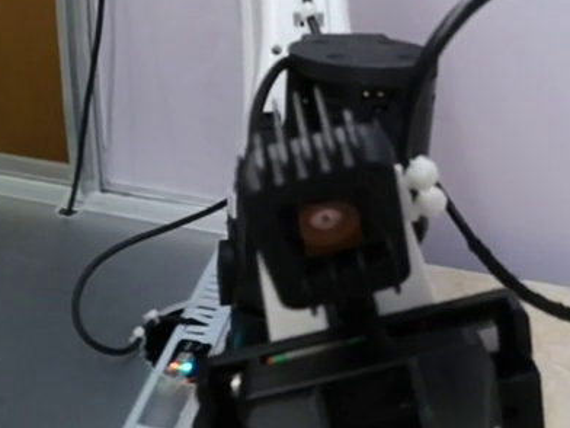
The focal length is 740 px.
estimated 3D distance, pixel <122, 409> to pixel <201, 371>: 36 centimeters.
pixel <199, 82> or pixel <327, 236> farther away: Pixel <199, 82>.
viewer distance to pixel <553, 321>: 66 centimeters.
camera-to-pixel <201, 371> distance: 22 centimeters.
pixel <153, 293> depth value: 67 centimeters.
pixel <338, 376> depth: 19 centimeters.
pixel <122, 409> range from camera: 55 centimeters.
